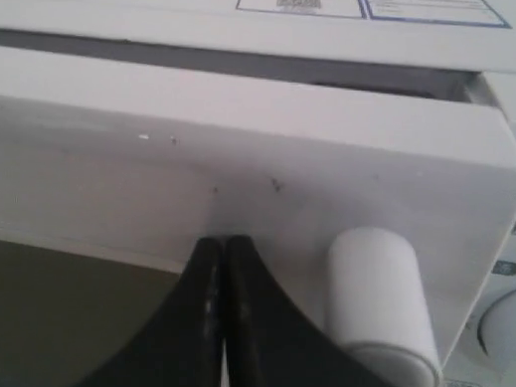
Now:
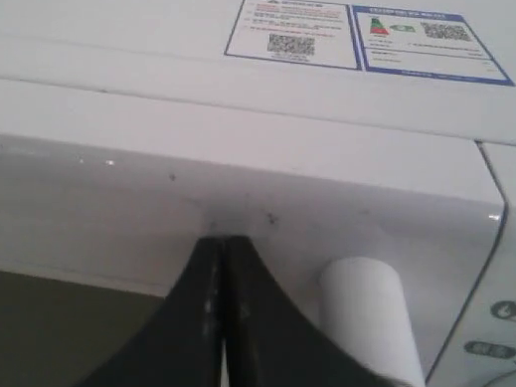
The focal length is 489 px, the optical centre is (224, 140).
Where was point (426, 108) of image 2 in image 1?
[434, 42]
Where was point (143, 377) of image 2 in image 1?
on the gripper
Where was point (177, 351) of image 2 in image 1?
on the gripper
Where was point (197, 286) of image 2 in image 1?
on the gripper
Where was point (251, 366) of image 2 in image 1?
on the gripper
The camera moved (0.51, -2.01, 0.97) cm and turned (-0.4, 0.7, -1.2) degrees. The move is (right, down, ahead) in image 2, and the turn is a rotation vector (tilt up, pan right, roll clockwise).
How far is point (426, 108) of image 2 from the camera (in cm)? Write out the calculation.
Same point in image 1: (434, 42)
Lens distortion: small
Corrected for the turn = (434, 42) rotated by (0.4, -0.7, 1.2) degrees = (429, 43)
Parallax in y = 43 - 108 = -65 px
Pixels from centre = 43 - 140 = -97 px
Depth = (focal length × move down - pixels from centre × move ahead) / parallax = (489 × (-2.01) - (-97) × 0.97) / (-65) = (-982.89 - (-94.09)) / (-65) = -888.8 / (-65) = 13.7 cm
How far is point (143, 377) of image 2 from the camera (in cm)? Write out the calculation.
Same point in image 1: it moves with the camera, so can't triangulate
Estimated depth ≈ 6.4 cm
